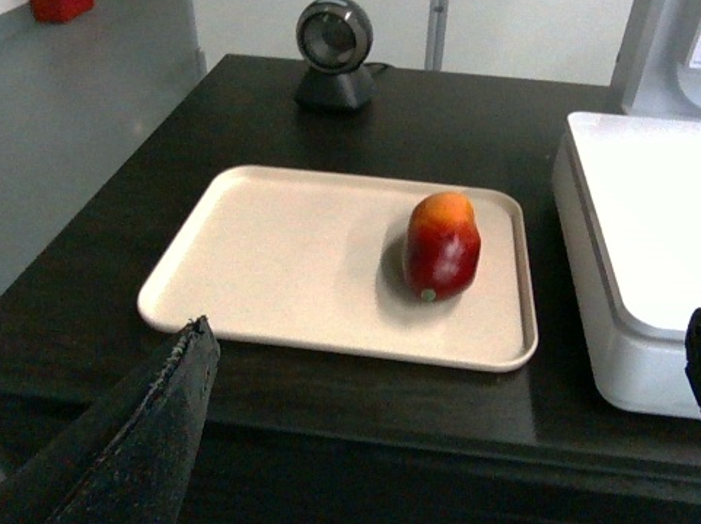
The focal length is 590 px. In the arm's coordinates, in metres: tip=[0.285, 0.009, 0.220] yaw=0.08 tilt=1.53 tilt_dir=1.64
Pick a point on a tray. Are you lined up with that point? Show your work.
Tray: at (284, 255)
Where the gripper would land if it went straight down: below the image
Error right in the image: about -0.087 m
Error up in the image: about 0.329 m
Image right, in the arm's axes = (cos(yaw), sin(yaw)) = (cos(0.08), sin(0.08)) = (0.997, 0.080)
Image up, in the arm's axes = (-sin(yaw), cos(yaw)) = (-0.080, 0.997)
Move = error right * image right + error up * image up = -0.087 * (0.997, 0.080) + 0.329 * (-0.080, 0.997) = (-0.113, 0.321) m
New position = tip + move = (0.285, 0.009) + (-0.113, 0.321) = (0.172, 0.330) m
Length of the move = sqrt((-0.113)^2 + 0.321^2) = 0.340 m
Lined up (within 0.02 m)? 0.340 >= 0.02, so no
